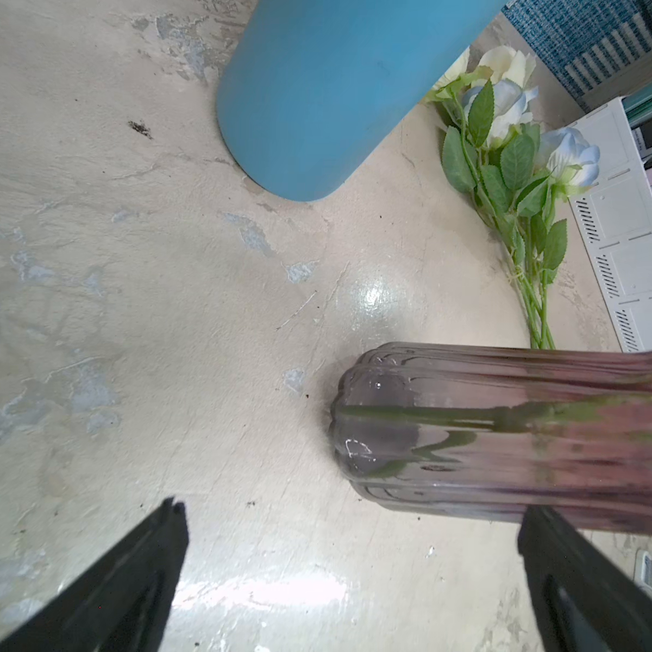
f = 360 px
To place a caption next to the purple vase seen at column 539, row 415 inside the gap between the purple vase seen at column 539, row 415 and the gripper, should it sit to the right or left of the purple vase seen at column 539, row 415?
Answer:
Left.
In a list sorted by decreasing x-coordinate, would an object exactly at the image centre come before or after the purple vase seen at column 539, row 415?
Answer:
After.
